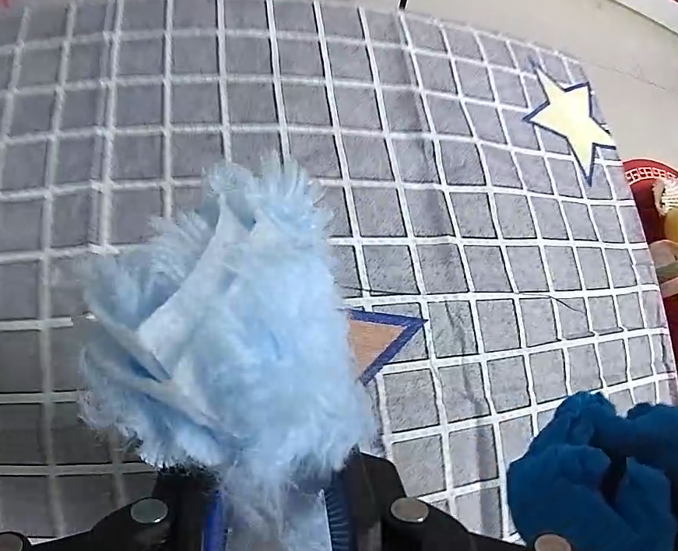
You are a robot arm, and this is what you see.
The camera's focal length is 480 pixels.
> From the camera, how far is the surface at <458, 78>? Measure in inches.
Looks like 14.6 in.
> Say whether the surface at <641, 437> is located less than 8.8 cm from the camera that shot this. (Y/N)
N
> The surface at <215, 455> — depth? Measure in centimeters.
It's 8.5 cm away.
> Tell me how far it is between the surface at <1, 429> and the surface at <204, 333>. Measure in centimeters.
20.7 cm
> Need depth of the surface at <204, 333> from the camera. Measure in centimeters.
About 8.8 cm.
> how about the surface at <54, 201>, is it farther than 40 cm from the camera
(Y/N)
N
